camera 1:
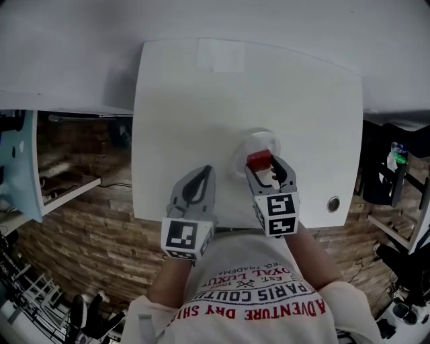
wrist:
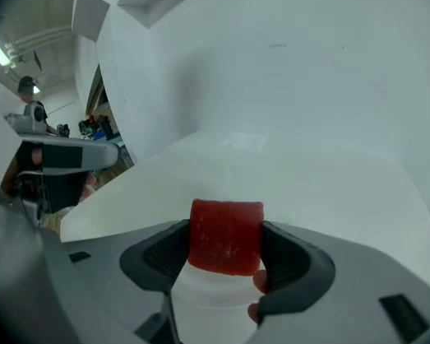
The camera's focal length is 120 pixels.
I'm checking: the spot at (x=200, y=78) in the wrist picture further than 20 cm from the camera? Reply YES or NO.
YES
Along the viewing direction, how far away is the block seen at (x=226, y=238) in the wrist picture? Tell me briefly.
Maybe 10.1 cm.
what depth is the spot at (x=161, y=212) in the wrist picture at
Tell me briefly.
22.9 cm, roughly.
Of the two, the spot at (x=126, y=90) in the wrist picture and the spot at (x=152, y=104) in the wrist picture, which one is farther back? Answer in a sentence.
The spot at (x=152, y=104) in the wrist picture is further.
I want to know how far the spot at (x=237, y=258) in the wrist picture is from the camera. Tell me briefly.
Looks like 9.7 cm.
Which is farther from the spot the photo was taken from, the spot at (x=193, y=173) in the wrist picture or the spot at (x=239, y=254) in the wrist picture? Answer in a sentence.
The spot at (x=193, y=173) in the wrist picture is the farther one.
